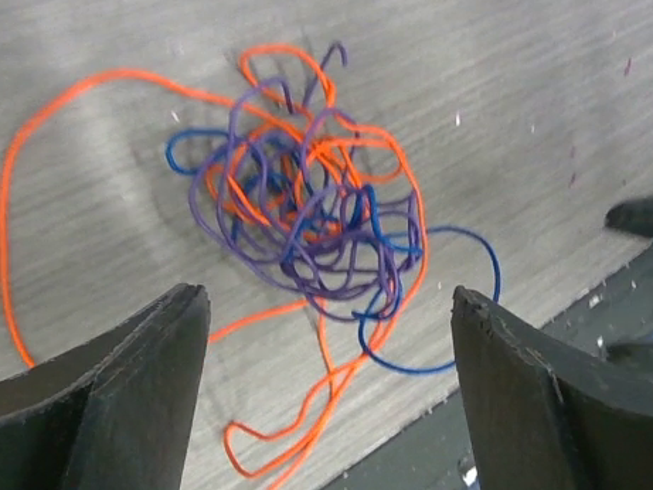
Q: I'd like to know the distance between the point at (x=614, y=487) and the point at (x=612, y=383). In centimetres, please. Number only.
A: 2.0
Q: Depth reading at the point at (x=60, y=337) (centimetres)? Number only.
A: 19.0
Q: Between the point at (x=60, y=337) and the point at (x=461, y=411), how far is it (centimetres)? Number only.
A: 19.5
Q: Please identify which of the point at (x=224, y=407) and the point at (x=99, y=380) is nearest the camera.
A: point at (x=99, y=380)
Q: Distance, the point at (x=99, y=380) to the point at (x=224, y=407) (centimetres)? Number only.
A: 14.6
